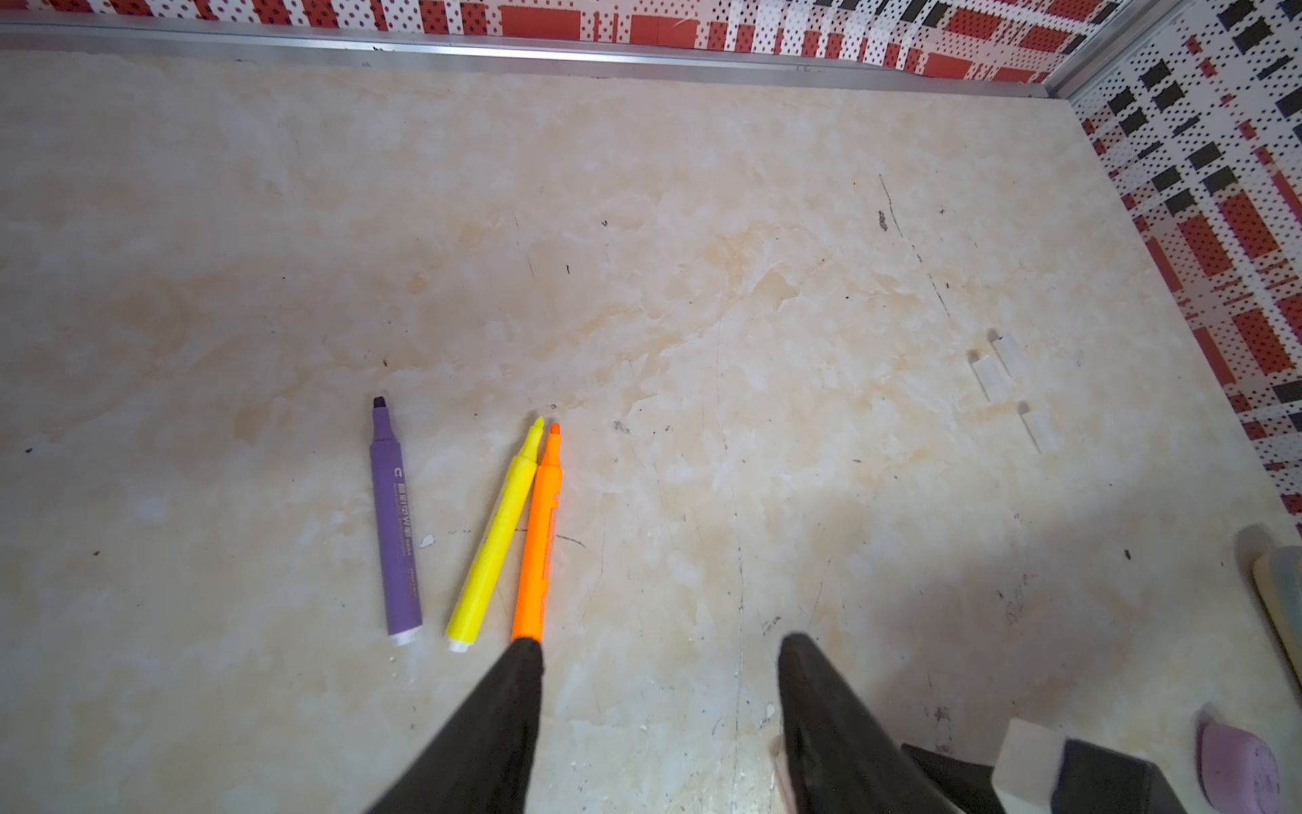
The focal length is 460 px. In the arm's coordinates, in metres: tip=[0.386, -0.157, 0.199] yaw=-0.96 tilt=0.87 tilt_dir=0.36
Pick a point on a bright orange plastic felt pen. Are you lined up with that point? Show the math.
Bright orange plastic felt pen: at (536, 574)
Going straight down, the gripper lands at: (571, 615)
Gap right in the picture ≈ -0.022 m
Gap up in the picture ≈ 0.021 m
Picture right, in the arm's axes = (cos(yaw), sin(yaw)) = (cos(-0.96), sin(-0.96)) = (0.574, -0.819)
Picture up, in the arm's axes = (-sin(yaw), cos(yaw)) = (0.819, 0.574)
Move = gap right * picture right + gap up * picture up = -0.022 * (0.574, -0.819) + 0.021 * (0.819, 0.574) = (0.005, 0.030) m
New position = tip + move = (0.386, -0.157) + (0.005, 0.030) = (0.391, -0.127) m
Length of the move = sqrt(0.005^2 + 0.030^2) = 0.030 m
Lined up (within 0.02 m)? 0.030 >= 0.02, so no
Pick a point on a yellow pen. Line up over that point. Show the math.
Yellow pen: at (481, 580)
Going straight down, the gripper lands at: (571, 615)
Gap right in the picture ≈ -0.050 m
Gap up in the picture ≈ 0.018 m
Picture right, in the arm's axes = (cos(yaw), sin(yaw)) = (cos(-0.96), sin(-0.96)) = (0.574, -0.819)
Picture up, in the arm's axes = (-sin(yaw), cos(yaw)) = (0.819, 0.574)
Move = gap right * picture right + gap up * picture up = -0.050 * (0.574, -0.819) + 0.018 * (0.819, 0.574) = (-0.014, 0.051) m
New position = tip + move = (0.386, -0.157) + (-0.014, 0.051) = (0.372, -0.106) m
Length of the move = sqrt((-0.014)^2 + 0.051^2) = 0.053 m
Lined up before moving (within 0.02 m)? 0.053 >= 0.02, so no
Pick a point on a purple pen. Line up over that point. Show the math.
Purple pen: at (386, 453)
Going straight down, the gripper lands at: (571, 615)
Gap right in the picture ≈ -0.105 m
Gap up in the picture ≈ 0.078 m
Picture right, in the arm's axes = (cos(yaw), sin(yaw)) = (cos(-0.96), sin(-0.96)) = (0.574, -0.819)
Picture up, in the arm's axes = (-sin(yaw), cos(yaw)) = (0.819, 0.574)
Move = gap right * picture right + gap up * picture up = -0.105 * (0.574, -0.819) + 0.078 * (0.819, 0.574) = (0.004, 0.131) m
New position = tip + move = (0.386, -0.157) + (0.004, 0.131) = (0.390, -0.026) m
Length of the move = sqrt(0.004^2 + 0.131^2) = 0.131 m
Lined up before moving (within 0.02 m)? 0.131 >= 0.02, so no
